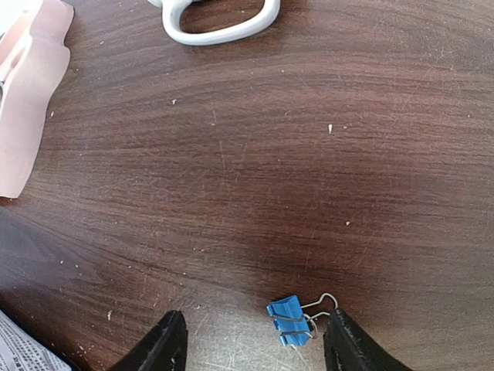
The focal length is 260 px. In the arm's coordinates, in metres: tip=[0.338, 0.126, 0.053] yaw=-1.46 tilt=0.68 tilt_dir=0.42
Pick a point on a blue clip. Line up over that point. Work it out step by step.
Blue clip: pixel (290, 321)
Going straight down, the gripper lands at: (272, 302)
Error right in the image ~ 0.010 m
Error up in the image ~ -0.009 m
Image right, in the arm's axes = (cos(yaw), sin(yaw)) = (cos(-1.46), sin(-1.46)) = (0.111, -0.994)
Image up, in the arm's axes = (-sin(yaw), cos(yaw)) = (0.994, 0.111)
Move = error right * image right + error up * image up = 0.010 * (0.111, -0.994) + (-0.009) * (0.994, 0.111) = (-0.008, -0.011) m
Goal = tip + move = (0.338, 0.126) + (-0.008, -0.011) = (0.330, 0.115) m
Distance to move = sqrt((-0.008)**2 + (-0.011)**2) = 0.014 m
Lined up to begin with (within 0.02 m)? 0.014 < 0.02, so yes
